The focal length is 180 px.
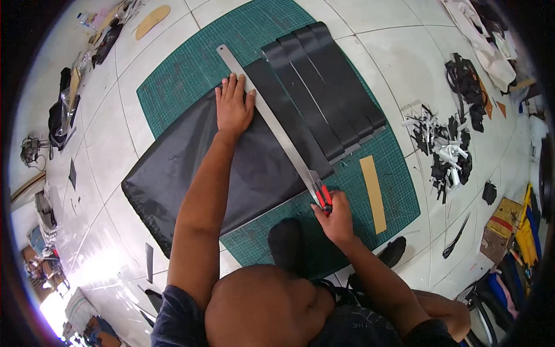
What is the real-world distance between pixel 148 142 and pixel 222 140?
295 mm

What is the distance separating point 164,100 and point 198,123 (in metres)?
0.166

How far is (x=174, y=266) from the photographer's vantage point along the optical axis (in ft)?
0.624

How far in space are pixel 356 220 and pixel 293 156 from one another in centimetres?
26.0

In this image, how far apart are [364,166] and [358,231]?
7.58 inches

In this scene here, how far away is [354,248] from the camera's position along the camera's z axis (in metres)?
0.357

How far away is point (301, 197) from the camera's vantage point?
46.3cm

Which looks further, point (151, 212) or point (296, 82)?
point (151, 212)

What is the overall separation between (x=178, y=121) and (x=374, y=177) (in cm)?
57.1

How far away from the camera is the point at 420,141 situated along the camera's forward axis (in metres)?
0.419

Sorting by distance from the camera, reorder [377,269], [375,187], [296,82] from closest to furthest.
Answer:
[377,269], [296,82], [375,187]

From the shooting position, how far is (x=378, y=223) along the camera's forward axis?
466 millimetres

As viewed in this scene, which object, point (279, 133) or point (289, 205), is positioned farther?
point (289, 205)

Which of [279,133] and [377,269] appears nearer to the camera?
[377,269]

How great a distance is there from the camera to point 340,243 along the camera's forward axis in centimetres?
37.8

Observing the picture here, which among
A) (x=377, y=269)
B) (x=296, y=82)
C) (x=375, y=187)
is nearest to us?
(x=377, y=269)

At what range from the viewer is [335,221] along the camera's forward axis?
0.387 m

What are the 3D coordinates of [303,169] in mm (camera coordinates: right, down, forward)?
(53, -20, 426)

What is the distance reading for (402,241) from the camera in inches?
18.62

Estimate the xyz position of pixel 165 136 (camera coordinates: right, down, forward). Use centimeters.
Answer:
(-33.9, -12.2, 42.8)

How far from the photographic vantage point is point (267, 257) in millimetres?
496

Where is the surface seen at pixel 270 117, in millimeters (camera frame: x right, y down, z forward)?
(-28, -148, 416)

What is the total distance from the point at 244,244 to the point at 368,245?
387 mm
